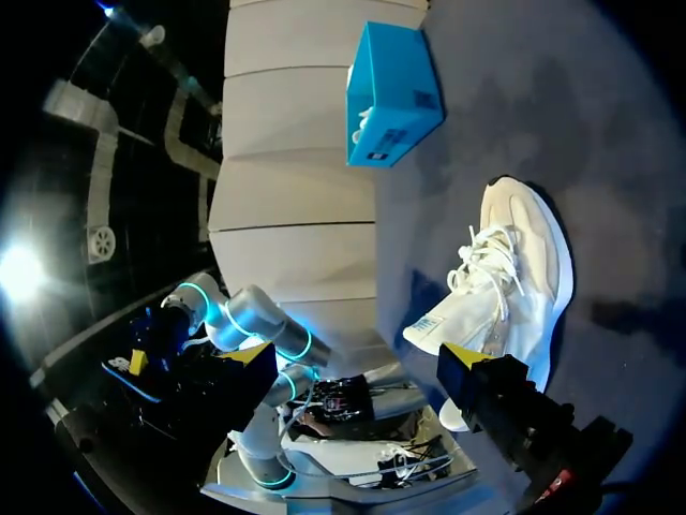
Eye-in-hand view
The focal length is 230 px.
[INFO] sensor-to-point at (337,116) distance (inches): 65
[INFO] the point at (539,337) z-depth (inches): 6
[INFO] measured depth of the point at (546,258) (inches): 6
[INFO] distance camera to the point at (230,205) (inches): 60
